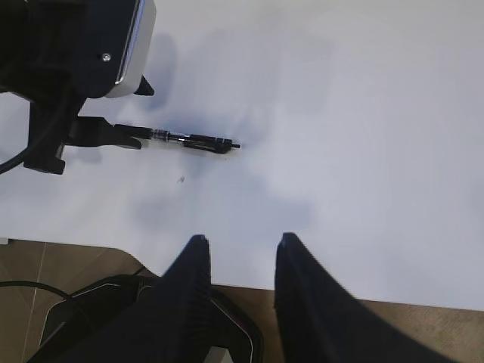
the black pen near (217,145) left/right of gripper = Left
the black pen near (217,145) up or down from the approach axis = Down
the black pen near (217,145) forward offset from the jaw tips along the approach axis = 25.0 centimeters
